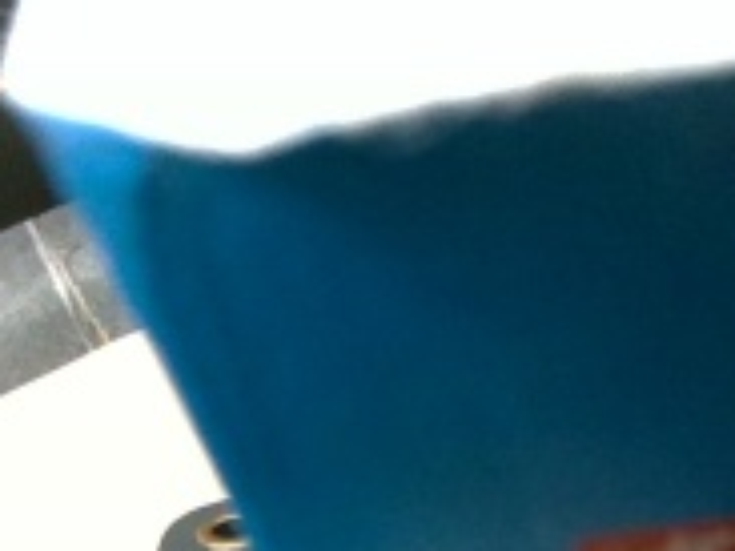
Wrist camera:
The nearer to the camera, of the spot at (26,267) and the spot at (110,432), is the spot at (110,432).
The nearer to the camera, of the spot at (130,424) and the spot at (70,315), is the spot at (130,424).
Seen from the camera, the spot at (14,520) lies at a depth of 411 mm.
The spot at (142,408) sits 449 mm from the camera.
Straight-line distance, the spot at (26,267) to the spot at (130,424): 1251 mm.
The distance of the spot at (14,520) from the spot at (142,408) is about 75 mm.
The spot at (70,315) lies at a distance from the spot at (110,432) of about 1126 mm.
